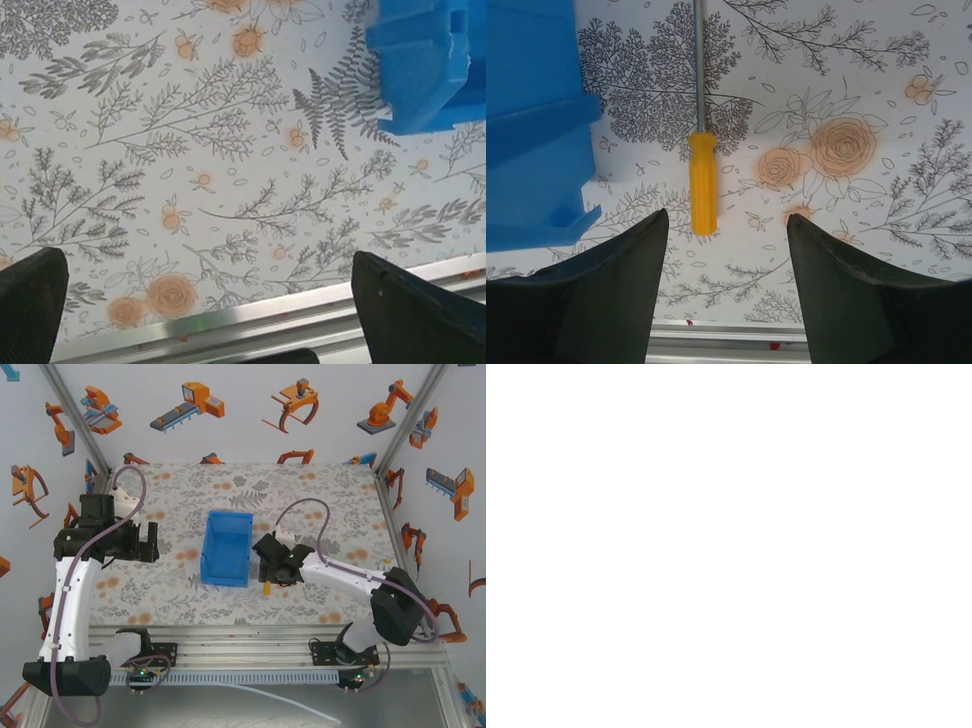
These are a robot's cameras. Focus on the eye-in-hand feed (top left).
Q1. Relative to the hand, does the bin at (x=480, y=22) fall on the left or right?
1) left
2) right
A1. 2

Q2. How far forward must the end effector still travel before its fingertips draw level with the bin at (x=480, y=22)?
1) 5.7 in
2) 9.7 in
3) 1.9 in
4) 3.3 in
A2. 2

